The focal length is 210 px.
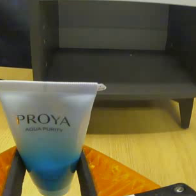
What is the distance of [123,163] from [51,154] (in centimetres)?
28.6

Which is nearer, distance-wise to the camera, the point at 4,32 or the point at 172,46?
the point at 172,46

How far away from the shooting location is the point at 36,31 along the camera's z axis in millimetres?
319

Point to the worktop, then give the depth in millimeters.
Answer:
(150, 153), 391 millimeters

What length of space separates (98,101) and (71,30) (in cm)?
24.3

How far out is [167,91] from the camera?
15.28 inches

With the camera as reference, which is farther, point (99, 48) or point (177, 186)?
point (99, 48)

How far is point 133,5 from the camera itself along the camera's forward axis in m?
0.53

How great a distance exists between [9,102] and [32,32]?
270 mm

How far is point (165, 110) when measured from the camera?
1.721ft

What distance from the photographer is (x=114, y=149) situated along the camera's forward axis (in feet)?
1.31

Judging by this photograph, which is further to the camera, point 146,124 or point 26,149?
point 146,124

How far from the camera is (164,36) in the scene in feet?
1.93

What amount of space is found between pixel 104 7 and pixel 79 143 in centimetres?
51.5

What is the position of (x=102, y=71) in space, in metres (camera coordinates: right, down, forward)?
(0.011, -0.067, 0.460)

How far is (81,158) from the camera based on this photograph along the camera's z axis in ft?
0.43

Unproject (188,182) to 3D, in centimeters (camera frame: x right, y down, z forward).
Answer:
(16.9, 18.0, 32.4)

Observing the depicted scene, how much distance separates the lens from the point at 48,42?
410 millimetres
